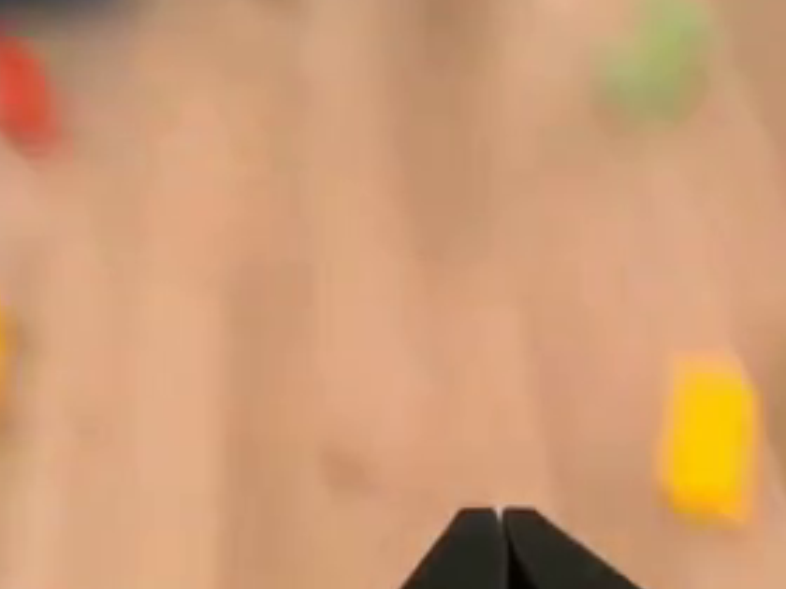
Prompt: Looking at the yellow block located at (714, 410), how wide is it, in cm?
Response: The yellow block located at (714, 410) has a width of 3.8 cm.

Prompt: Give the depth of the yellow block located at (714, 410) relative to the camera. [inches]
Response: The camera is separated from the yellow block located at (714, 410) by 15.0 in.

